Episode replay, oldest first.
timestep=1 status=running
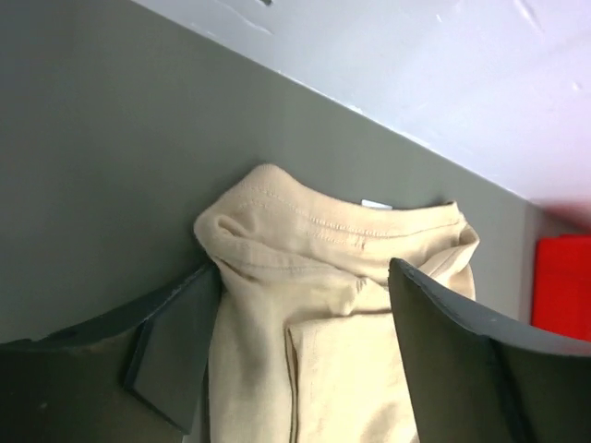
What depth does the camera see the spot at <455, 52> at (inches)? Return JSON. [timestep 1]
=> {"value_in": 5}
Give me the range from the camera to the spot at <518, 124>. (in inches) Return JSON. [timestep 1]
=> {"value_in": 8}
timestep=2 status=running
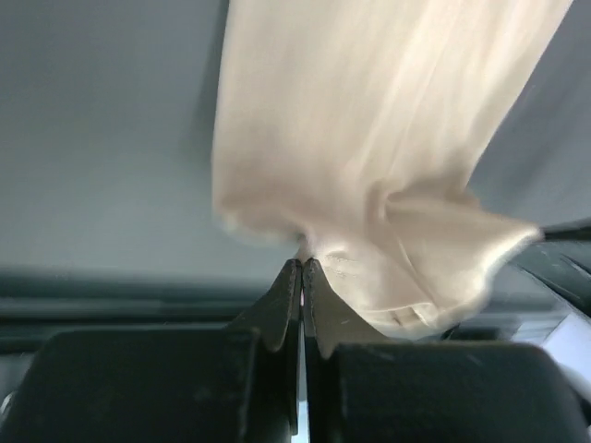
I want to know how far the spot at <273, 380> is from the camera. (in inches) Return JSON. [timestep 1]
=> {"value_in": 6}
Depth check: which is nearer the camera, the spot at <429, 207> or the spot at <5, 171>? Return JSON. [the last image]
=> {"value": "spot at <5, 171>"}
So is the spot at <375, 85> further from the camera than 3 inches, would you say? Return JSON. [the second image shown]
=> {"value": true}
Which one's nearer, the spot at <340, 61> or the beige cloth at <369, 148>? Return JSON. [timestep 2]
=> {"value": "spot at <340, 61>"}
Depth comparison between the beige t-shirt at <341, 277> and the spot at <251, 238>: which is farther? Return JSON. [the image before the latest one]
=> {"value": "beige t-shirt at <341, 277>"}
